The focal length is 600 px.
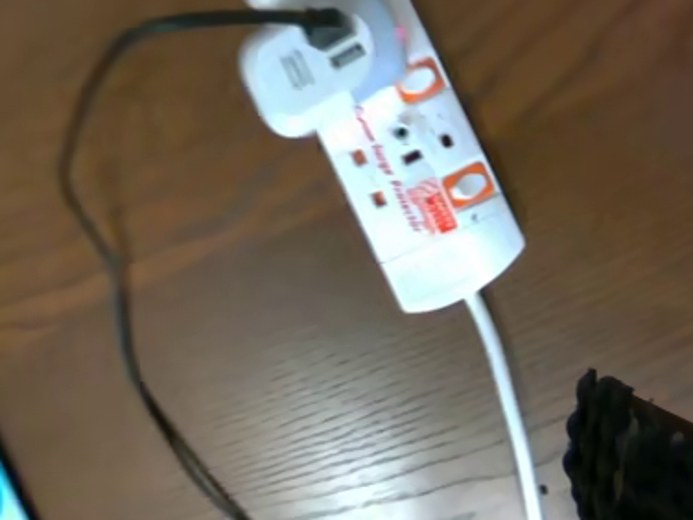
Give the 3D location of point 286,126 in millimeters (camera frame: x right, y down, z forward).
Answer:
(-27, -59, 263)

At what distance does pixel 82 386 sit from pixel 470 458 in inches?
9.15

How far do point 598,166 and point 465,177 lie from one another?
0.218 feet

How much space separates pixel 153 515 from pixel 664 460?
35.5 cm

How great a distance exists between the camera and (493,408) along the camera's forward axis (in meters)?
0.329

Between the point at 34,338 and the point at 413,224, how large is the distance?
0.247 meters

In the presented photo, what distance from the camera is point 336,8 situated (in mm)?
247

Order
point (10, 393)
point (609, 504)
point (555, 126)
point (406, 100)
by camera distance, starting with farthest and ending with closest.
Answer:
point (10, 393) → point (555, 126) → point (406, 100) → point (609, 504)

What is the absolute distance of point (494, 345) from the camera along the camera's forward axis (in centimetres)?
31.4

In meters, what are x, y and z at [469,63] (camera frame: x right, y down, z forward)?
(0.059, -0.097, 0.303)

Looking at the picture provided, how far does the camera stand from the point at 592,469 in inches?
3.47

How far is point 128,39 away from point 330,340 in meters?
0.203

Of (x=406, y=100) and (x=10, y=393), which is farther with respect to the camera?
(x=10, y=393)

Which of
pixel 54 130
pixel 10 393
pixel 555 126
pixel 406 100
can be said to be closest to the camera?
pixel 406 100

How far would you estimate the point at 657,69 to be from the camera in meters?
0.295

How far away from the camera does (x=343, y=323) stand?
0.331m

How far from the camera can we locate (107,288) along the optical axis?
13.57 inches

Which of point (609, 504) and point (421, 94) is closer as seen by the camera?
point (609, 504)

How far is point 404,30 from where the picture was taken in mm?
282

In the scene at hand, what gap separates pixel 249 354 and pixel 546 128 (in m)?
0.195

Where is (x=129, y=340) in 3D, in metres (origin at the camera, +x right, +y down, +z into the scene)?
(-0.131, 0.049, 0.348)

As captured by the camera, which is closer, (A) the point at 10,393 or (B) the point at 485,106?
(B) the point at 485,106

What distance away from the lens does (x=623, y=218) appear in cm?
30.7
